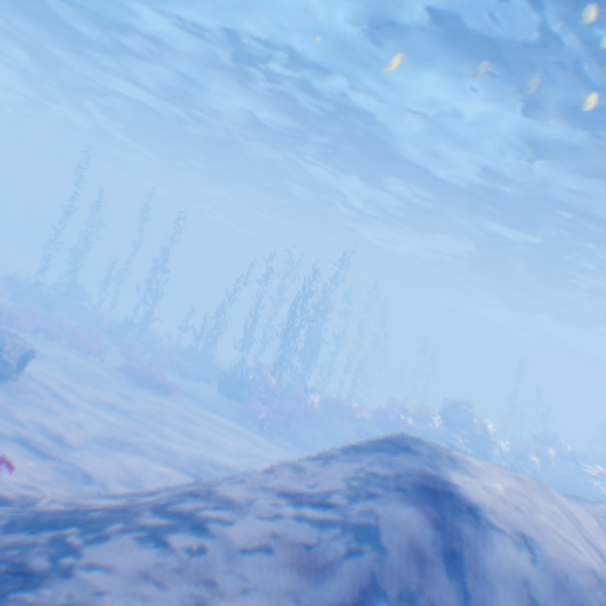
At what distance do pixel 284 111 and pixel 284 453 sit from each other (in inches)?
607

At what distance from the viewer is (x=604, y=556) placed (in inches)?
248

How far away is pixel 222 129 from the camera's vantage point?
3553 centimetres

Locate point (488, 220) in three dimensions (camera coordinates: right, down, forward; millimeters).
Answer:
(9555, -4586, 34051)

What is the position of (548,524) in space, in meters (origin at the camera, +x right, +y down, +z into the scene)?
(1.90, 1.65, 5.63)

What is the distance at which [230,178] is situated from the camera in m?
49.2

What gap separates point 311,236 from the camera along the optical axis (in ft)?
208

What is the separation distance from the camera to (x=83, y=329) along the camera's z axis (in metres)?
28.1

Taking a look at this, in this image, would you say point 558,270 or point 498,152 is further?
point 558,270

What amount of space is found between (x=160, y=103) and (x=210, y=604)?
34.4 meters

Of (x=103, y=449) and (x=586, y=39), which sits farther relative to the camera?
(x=586, y=39)

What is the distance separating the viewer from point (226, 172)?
4738 cm

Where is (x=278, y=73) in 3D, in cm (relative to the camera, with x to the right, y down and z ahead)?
(-97, -904, 2394)

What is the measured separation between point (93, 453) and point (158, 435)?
14.4ft

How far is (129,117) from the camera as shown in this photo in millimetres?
41260

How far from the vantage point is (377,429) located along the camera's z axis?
89.6 feet

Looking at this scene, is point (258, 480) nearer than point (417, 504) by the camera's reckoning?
No

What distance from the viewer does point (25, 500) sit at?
18.6ft

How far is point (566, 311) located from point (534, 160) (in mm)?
30489

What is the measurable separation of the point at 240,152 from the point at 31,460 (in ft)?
102

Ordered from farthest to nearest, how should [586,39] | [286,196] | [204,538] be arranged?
[286,196], [586,39], [204,538]

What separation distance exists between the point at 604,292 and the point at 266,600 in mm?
40883

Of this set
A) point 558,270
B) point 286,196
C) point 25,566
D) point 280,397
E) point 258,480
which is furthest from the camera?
point 286,196
